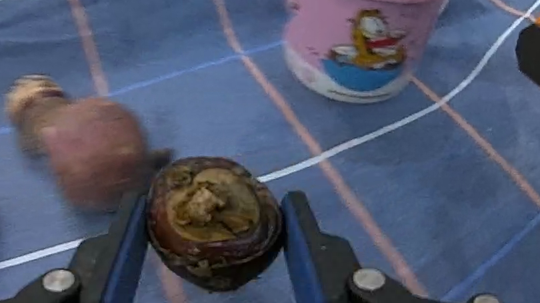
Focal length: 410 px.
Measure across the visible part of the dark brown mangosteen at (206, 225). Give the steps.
True size: about 3.5 cm
Endpoints: (169, 268), (251, 175)
Apparent size = sqrt((251 - 169)^2 + (268 - 175)^2) = 124 px
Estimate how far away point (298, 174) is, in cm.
18.9
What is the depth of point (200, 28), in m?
0.27
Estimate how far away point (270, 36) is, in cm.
27.1
